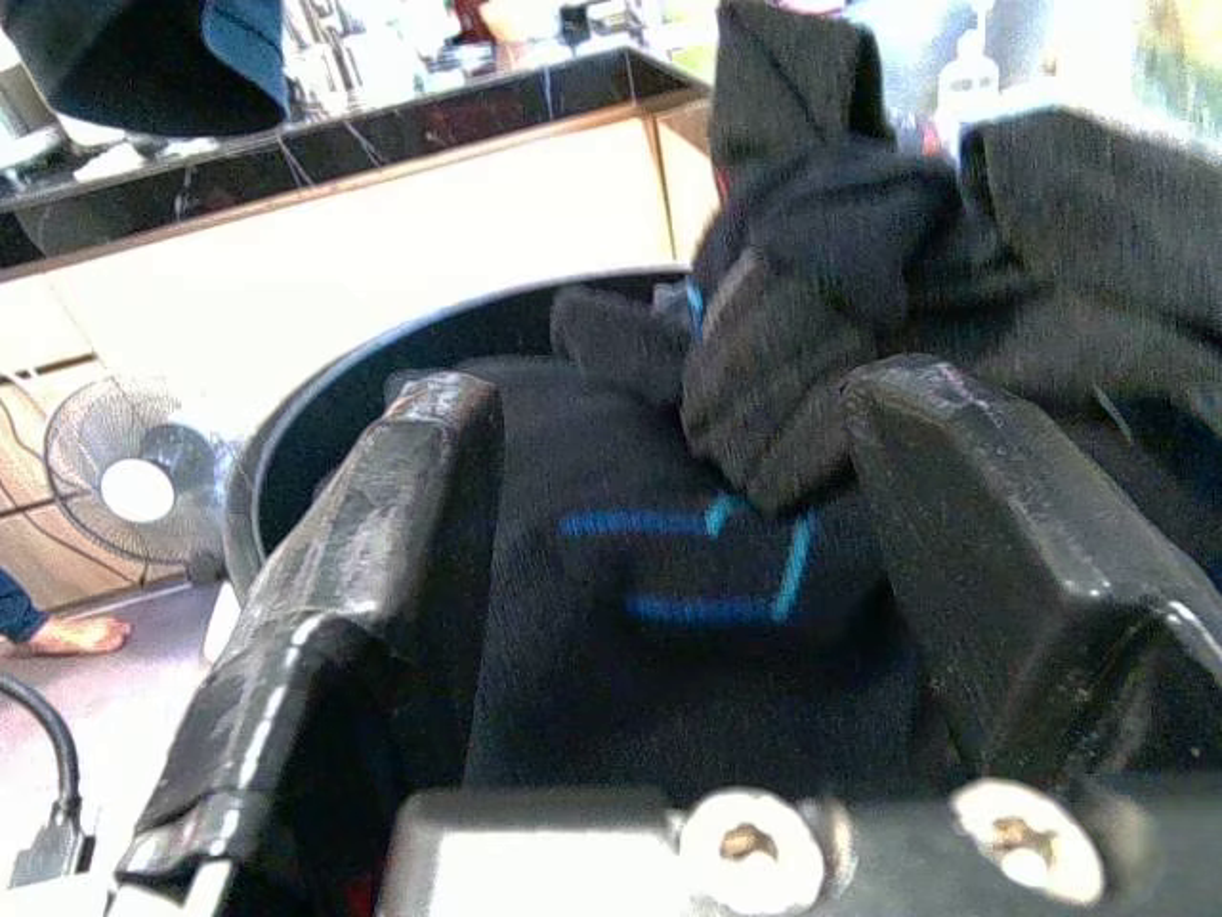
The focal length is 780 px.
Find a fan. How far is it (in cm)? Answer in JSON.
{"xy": [138, 472], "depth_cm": 94.1}
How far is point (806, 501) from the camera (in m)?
0.138
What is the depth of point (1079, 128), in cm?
12.0
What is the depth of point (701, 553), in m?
0.131
